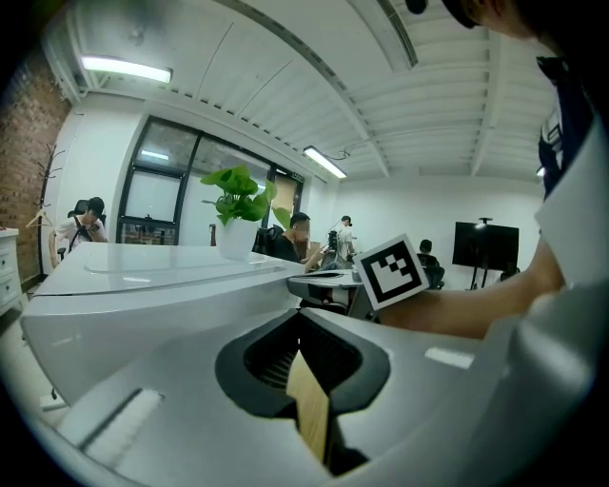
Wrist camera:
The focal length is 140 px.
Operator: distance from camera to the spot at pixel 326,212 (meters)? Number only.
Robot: 3.71
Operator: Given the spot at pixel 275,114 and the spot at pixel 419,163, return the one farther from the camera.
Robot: spot at pixel 419,163
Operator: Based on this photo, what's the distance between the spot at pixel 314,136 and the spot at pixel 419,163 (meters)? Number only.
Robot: 2.14
